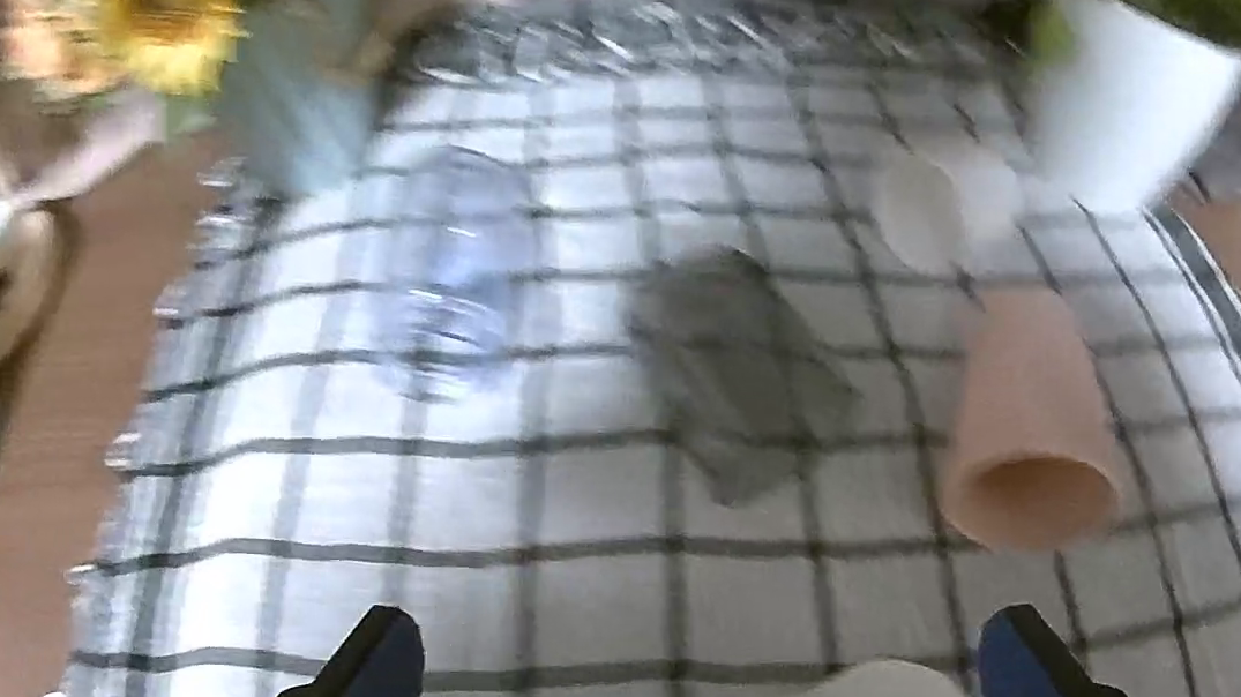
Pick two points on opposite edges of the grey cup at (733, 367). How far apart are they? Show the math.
Physical size ≈ 7.9 cm
Edge pixels: (662, 415), (804, 320)
Size in pixels = sqrt((804 - 662)^2 + (415 - 320)^2) = 171 px
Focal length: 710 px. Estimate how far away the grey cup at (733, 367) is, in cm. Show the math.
Depth = focal length * physical size / size in pixels = 710 * 7.9 / 171 = 32.8 cm
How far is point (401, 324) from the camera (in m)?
0.35
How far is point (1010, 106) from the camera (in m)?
0.48
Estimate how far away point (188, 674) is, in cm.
24.4
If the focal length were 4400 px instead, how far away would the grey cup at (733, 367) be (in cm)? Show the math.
Depth = focal length * physical size / size in pixels = 4400 * 7.9 / 171 = 203.3 cm
